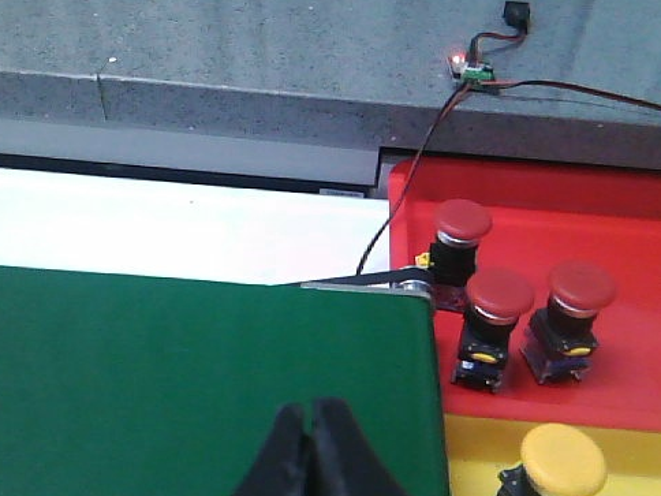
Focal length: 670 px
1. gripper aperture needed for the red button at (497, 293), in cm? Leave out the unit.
3.5
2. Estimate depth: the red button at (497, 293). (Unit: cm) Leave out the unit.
38.3
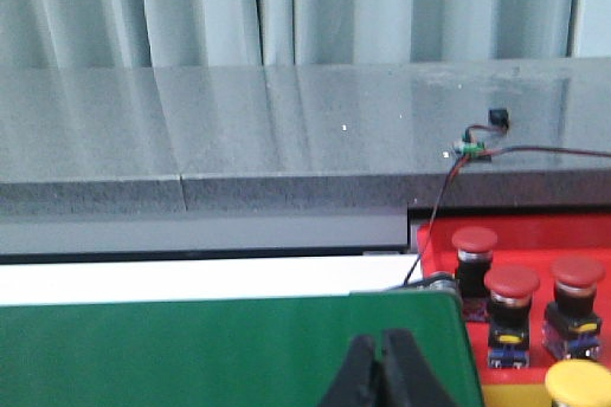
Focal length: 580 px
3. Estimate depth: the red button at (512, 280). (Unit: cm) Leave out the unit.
40.4
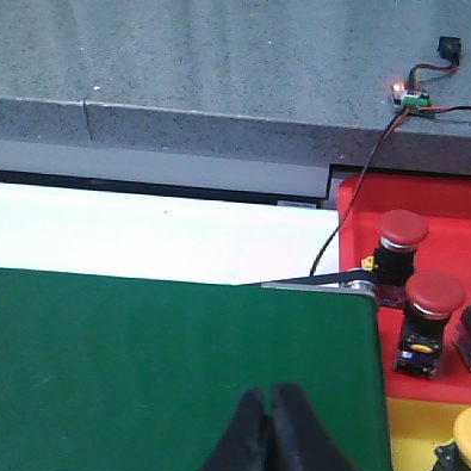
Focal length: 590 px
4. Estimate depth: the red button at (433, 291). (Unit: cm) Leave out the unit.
38.2
